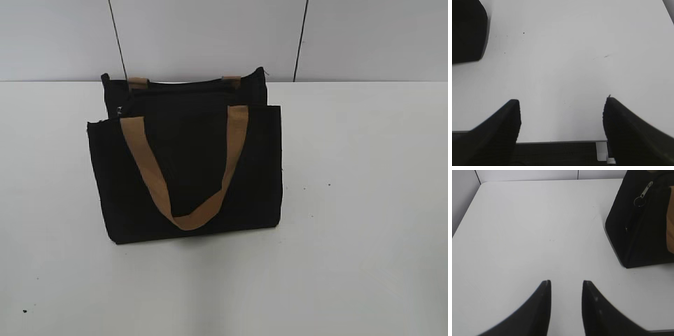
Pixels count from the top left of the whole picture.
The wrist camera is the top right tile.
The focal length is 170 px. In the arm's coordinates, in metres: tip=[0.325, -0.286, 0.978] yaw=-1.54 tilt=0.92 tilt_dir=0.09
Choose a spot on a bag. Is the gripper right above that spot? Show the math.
Bag: pixel (467, 31)
Spot straight below the gripper: (572, 160)
Offset right in the image ~ -0.215 m
Offset up in the image ~ 0.238 m
Image right, in the arm's axes = (cos(yaw), sin(yaw)) = (cos(-1.54), sin(-1.54)) = (0.031, -1.000)
Image up, in the arm's axes = (-sin(yaw), cos(yaw)) = (1.000, 0.031)
Move = offset right * image right + offset up * image up = -0.215 * (0.031, -1.000) + 0.238 * (1.000, 0.031) = (0.231, 0.222) m
New position = tip + move = (0.325, -0.286) + (0.231, 0.222) = (0.556, -0.064) m
Length of the move = sqrt(0.231**2 + 0.222**2) = 0.320 m
Lined up (within 0.02 m)? 0.320 >= 0.02, so no
